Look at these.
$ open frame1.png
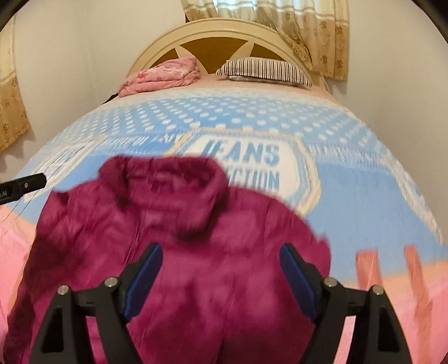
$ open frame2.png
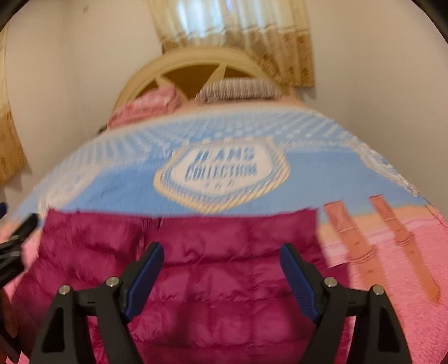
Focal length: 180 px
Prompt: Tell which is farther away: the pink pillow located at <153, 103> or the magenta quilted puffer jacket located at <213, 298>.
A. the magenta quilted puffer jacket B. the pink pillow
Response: B

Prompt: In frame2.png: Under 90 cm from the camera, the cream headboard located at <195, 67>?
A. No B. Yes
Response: A

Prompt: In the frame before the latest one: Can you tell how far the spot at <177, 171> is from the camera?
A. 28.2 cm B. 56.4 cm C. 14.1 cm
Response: A

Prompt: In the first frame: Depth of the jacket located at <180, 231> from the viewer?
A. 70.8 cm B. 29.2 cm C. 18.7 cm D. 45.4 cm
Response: C

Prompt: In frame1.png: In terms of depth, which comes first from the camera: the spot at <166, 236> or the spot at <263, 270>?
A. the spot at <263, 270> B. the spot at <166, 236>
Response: A

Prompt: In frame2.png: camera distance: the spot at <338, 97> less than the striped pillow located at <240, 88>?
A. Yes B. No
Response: B

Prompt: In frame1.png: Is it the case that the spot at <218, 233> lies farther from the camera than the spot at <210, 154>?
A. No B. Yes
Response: A

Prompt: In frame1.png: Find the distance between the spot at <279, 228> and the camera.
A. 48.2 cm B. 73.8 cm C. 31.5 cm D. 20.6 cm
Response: D

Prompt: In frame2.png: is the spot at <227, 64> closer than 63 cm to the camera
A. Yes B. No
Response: B

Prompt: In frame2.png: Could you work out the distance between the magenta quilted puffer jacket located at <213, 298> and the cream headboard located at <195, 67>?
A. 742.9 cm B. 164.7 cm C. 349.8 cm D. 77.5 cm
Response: B

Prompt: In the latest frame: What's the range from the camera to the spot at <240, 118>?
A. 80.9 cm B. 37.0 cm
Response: A

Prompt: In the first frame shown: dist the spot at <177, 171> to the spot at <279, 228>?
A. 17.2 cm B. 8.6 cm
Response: A

